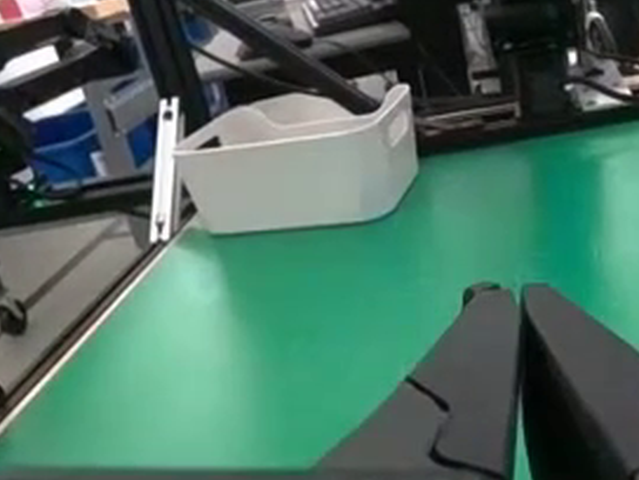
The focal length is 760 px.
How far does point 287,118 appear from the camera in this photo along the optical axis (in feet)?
2.67

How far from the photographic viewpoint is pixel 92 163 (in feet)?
8.62

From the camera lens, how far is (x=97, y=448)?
1.461ft

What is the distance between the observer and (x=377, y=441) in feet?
0.21

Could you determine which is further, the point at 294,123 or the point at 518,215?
the point at 294,123

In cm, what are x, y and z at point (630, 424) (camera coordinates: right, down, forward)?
(2.7, 1.6, 6.4)

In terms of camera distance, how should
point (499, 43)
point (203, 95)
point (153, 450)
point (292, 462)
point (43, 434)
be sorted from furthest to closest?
point (203, 95) > point (499, 43) > point (43, 434) > point (153, 450) > point (292, 462)

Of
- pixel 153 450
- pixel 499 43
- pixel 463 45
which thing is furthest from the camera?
pixel 463 45

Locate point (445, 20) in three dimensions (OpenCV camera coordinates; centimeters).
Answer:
(19.8, -34.5, 116.3)

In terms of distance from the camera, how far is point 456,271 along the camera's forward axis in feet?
1.68

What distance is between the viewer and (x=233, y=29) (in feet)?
2.47

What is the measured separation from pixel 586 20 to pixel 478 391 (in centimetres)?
70.1

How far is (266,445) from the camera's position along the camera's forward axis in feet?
1.32

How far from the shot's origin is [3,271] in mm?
3046

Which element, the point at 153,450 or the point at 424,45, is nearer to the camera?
the point at 153,450

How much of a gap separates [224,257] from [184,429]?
22.8 cm

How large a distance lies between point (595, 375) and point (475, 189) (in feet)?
1.89

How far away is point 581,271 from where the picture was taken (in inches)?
18.34

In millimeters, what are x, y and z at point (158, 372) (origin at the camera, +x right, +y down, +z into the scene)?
(-97, 81, 504)

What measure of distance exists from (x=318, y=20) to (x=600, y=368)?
126.4 centimetres

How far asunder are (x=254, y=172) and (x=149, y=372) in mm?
206

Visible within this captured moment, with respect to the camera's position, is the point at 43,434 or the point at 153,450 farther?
the point at 43,434

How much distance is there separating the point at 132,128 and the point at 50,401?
2.27 meters
